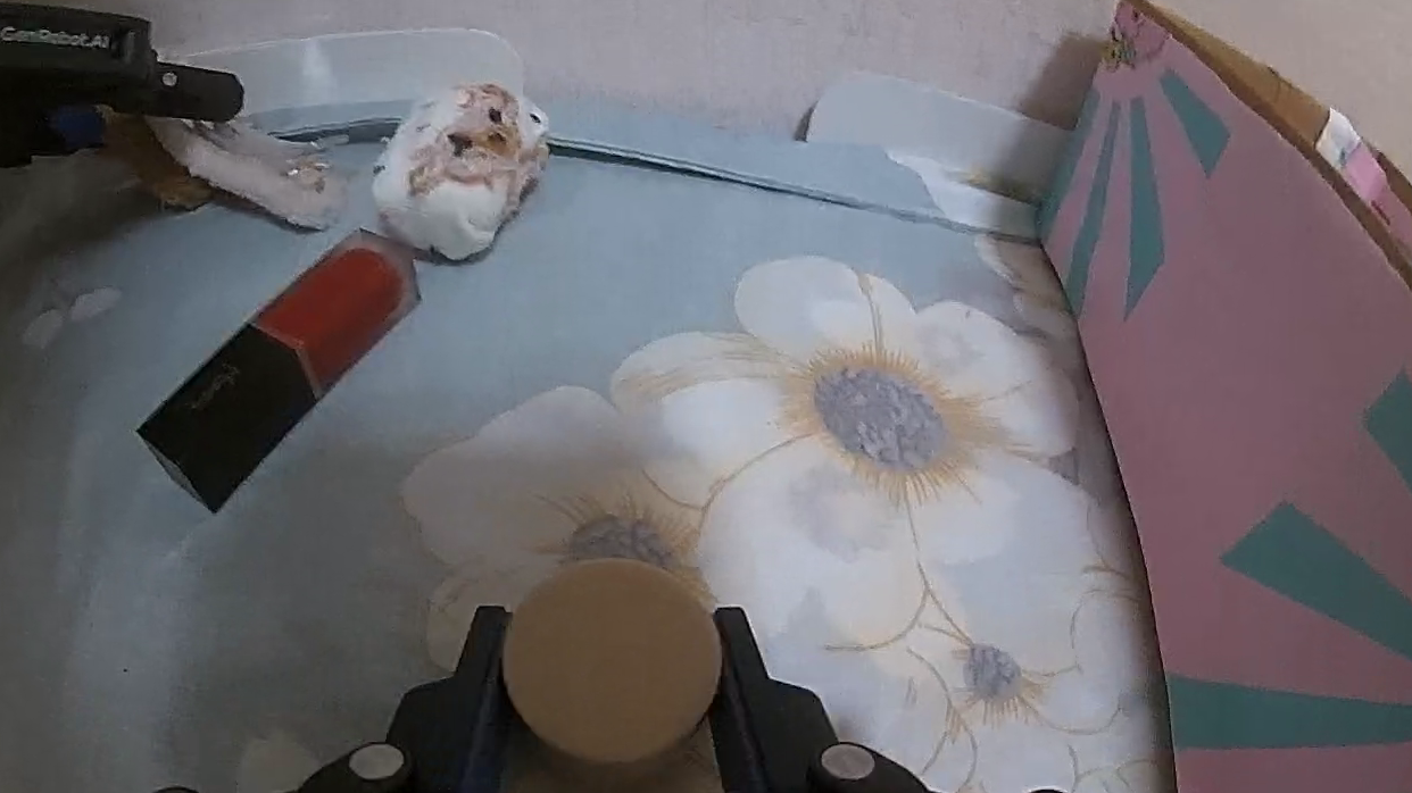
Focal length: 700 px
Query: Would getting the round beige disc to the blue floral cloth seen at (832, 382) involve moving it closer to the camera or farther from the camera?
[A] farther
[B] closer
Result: A
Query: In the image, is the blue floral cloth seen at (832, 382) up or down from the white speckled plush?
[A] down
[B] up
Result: A
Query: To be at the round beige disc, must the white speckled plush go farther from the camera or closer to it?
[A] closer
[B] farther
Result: A
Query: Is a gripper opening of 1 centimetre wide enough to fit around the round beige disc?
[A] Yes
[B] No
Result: B
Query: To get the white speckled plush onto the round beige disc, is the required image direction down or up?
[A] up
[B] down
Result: B
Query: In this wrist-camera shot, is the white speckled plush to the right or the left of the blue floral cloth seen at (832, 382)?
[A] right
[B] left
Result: B
